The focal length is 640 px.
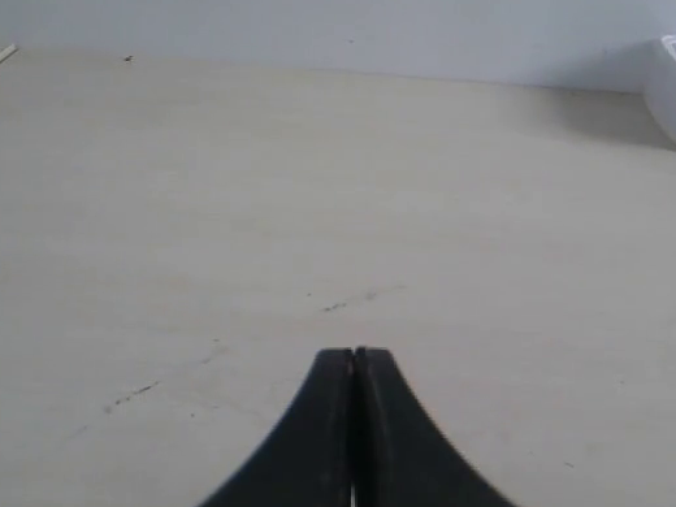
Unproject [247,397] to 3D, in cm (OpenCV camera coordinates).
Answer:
(-4.6, 7.2, 32.9)

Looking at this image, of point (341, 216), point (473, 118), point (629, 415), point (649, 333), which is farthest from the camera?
point (473, 118)

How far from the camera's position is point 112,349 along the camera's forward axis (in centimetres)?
35.2

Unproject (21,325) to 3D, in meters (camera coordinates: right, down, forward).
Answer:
(-0.175, 0.039, 0.363)

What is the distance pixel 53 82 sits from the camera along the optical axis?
1.998ft

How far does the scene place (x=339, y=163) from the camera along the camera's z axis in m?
0.515

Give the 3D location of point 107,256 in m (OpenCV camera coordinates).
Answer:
(-0.146, 0.002, 0.412)

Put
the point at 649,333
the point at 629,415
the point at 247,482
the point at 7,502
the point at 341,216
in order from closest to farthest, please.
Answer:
the point at 247,482, the point at 7,502, the point at 629,415, the point at 649,333, the point at 341,216

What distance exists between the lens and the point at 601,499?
292 mm

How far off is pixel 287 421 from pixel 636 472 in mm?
271

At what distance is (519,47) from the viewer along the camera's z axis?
2.068ft

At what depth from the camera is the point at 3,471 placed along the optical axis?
0.293 meters

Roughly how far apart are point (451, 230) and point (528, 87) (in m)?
0.280

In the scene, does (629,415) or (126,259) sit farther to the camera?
(126,259)

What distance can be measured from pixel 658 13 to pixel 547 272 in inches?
13.59

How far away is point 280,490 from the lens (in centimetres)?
7.3

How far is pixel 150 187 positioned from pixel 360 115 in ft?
0.688

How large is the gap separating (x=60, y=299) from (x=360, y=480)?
12.82 inches

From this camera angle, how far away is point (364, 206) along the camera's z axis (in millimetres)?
468

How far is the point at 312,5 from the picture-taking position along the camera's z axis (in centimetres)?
62.1

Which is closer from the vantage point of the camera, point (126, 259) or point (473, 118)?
point (126, 259)

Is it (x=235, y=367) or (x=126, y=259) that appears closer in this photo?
(x=235, y=367)

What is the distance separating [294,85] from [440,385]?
1.271ft
